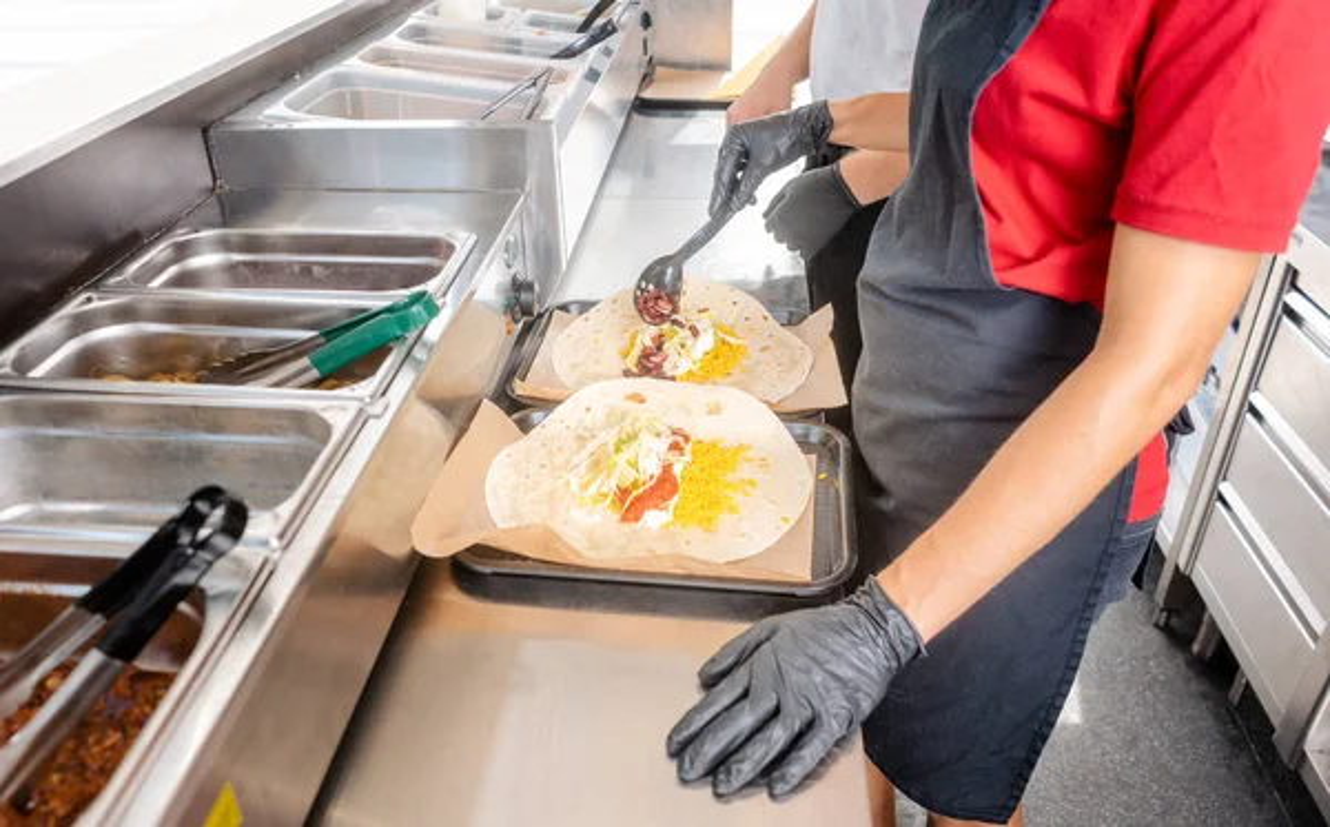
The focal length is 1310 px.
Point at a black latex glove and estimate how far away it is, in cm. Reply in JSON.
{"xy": [792, 692], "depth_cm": 96.7}
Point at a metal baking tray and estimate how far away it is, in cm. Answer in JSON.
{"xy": [823, 528], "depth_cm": 120.0}
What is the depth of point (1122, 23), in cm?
92.6
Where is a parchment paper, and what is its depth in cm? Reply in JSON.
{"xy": [473, 522], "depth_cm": 121.0}
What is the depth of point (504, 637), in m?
1.081
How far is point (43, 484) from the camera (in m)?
1.107
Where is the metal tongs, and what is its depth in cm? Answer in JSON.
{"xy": [324, 346], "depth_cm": 117.1}
